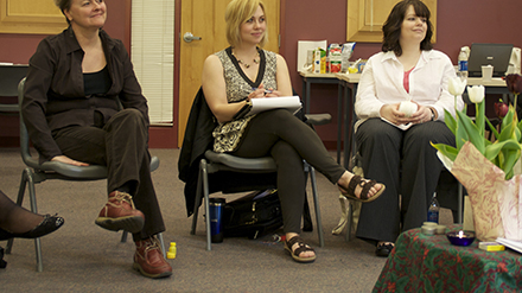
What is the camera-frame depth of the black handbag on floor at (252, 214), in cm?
268.9
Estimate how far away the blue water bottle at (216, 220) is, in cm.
262.9
